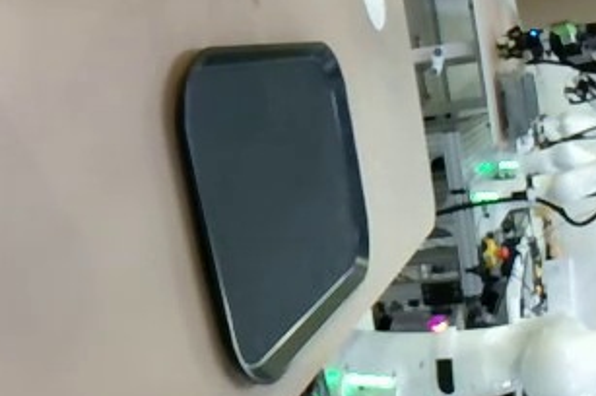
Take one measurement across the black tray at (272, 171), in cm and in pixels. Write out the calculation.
True size ~ 26.2 cm
Opposite edges: (250, 47), (303, 344)
Apparent size = sqrt((303 - 250)**2 + (344 - 47)**2) = 302 px
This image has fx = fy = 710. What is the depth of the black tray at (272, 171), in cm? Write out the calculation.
Distance from the camera = focal length * true size / apparent size = 710 * 26.2 / 302 = 61.6 cm
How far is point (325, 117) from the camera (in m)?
0.75
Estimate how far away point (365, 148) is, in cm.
86.9
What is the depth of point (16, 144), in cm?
33.4
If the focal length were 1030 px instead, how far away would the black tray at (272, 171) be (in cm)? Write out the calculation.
Distance from the camera = focal length * true size / apparent size = 1030 * 26.2 / 302 = 89.4 cm
